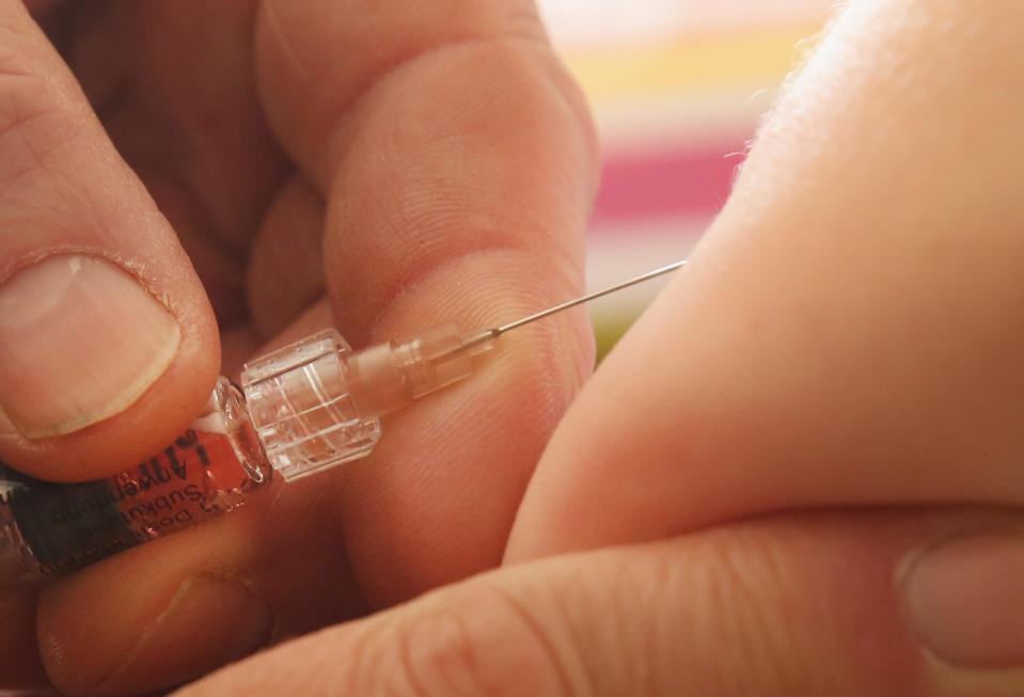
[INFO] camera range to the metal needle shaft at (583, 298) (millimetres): 101
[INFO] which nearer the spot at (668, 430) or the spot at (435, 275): spot at (668, 430)
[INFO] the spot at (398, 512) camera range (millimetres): 105
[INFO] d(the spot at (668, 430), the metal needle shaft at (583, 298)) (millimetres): 21
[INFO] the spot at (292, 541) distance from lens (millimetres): 113
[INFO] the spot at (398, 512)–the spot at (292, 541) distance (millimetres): 13
